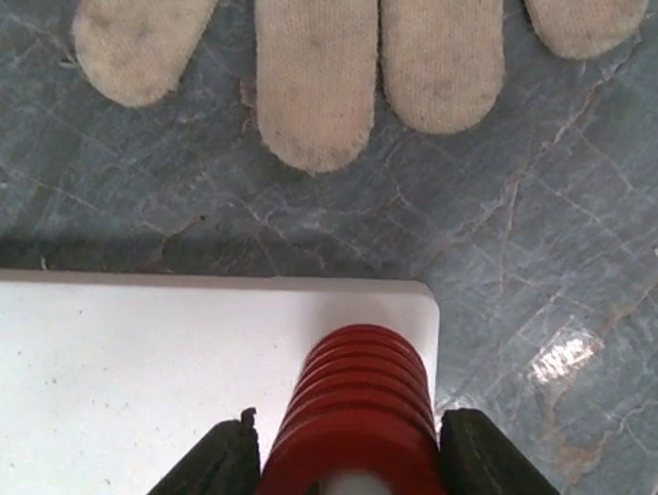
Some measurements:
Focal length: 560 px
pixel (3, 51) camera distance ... 5.9 inches.
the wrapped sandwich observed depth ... Not found.
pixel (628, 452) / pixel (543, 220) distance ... 2.9 inches.
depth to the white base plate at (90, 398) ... 5.9 inches.
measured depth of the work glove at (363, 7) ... 5.4 inches.
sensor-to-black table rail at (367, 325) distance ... No black table rail in this image.
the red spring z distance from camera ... 3.3 inches.
